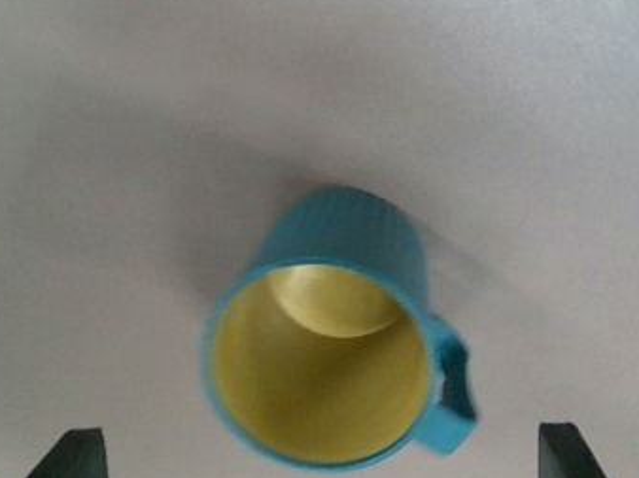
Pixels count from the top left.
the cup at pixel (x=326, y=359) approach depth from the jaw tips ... 5.7 inches
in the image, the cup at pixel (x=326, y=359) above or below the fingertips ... above
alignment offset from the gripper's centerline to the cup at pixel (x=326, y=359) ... left: 0.3 inches; down: 1.5 inches
